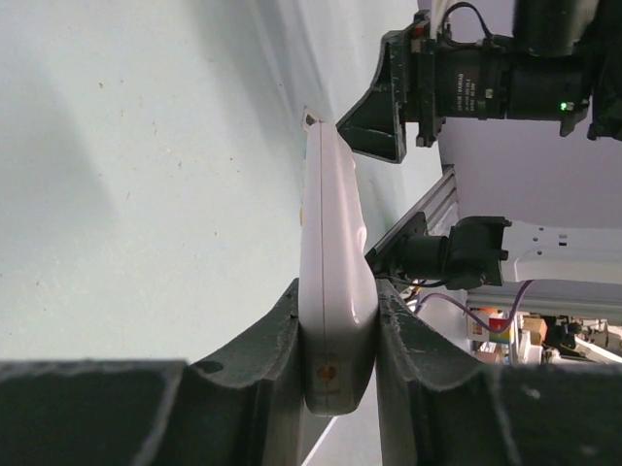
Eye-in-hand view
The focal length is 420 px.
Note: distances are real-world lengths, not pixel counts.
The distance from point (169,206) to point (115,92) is 0.08 metres.
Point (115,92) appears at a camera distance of 0.26 metres.
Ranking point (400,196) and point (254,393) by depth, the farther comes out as point (400,196).
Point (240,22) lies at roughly 0.35 metres from the camera.
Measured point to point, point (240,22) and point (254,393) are 0.35 metres apart.
